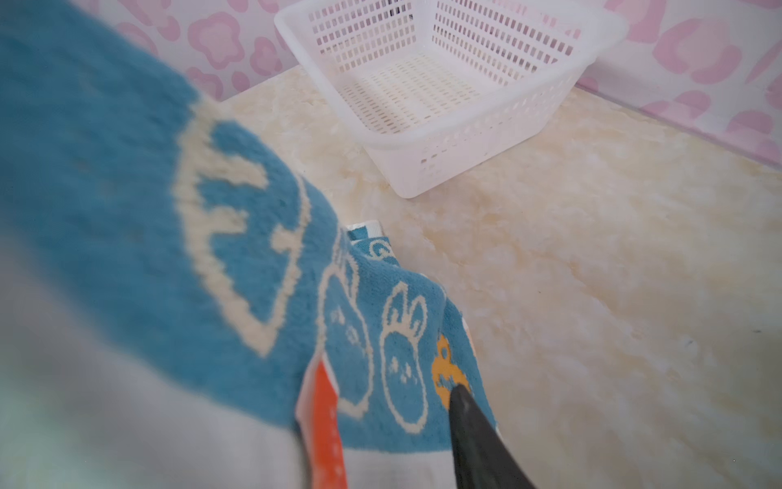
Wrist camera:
Query: Which way is the white basket located at (444, 80), left or right of the gripper jaws?
Result: The white basket located at (444, 80)? right.
Query: how much to nudge the hand left or right for the orange tag located at (316, 404)
Result: Roughly 0.017 m to the left for the orange tag located at (316, 404).
Query: In the wrist-mounted camera's frame, is an up or a down shift needed to point at the white basket located at (444, 80)?
Result: Should be up.
Query: If we only count the gripper's forward direction, how far is the white basket located at (444, 80) from the fingertips?
Result: Close to 0.404 m.
